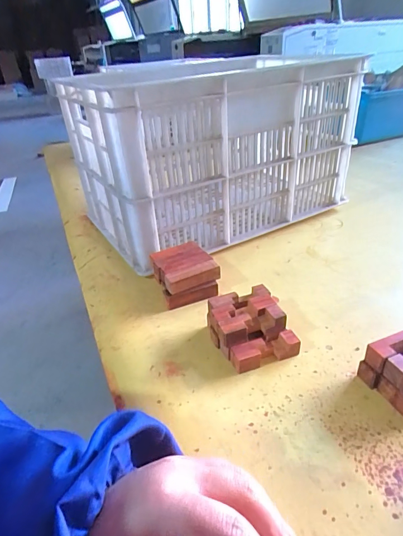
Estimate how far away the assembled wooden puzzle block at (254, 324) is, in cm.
41.7
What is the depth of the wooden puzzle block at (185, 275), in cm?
52.0
